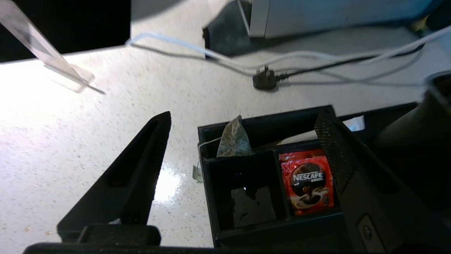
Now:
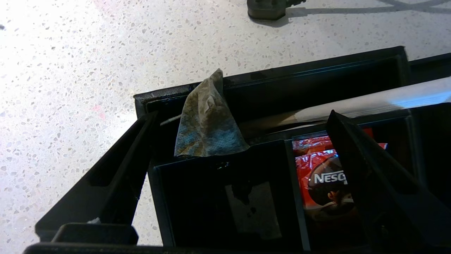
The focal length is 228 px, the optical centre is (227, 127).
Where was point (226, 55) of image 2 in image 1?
[240, 109]
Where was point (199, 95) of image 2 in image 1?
[232, 125]
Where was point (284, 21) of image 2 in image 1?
[276, 90]
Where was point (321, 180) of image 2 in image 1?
[297, 178]
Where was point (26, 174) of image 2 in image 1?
hidden
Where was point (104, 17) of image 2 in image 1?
[164, 86]
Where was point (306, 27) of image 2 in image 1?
[289, 93]
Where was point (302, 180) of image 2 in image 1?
[286, 179]
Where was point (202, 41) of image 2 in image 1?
[224, 101]
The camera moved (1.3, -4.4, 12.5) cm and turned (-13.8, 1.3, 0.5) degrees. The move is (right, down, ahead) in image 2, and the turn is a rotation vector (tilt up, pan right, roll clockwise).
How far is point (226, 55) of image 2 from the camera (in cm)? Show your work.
Same point in image 1: (240, 109)
Lens distortion: small
Without the rotation = (240, 109) rotated by (13.8, -1.3, -0.5) degrees = (235, 51)
Shift in x = 235 - 226 = 9 px, too small to triangulate
Depth: about 23.7 cm
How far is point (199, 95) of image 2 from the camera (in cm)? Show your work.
Same point in image 1: (232, 125)
Lens distortion: small
Without the rotation = (232, 125) rotated by (13.8, -1.3, -0.5) degrees = (227, 69)
Shift in x = 227 - 199 = 28 px
Pixels from centre = 227 - 227 = 0 px
Depth = (focal length * move right - pixels from centre * move ahead) / shift = (228 * 1.3 - 0 * 12.5) / 28 = (296.4 - 0) / 28 = 296.4 / 28 = 10.6 cm
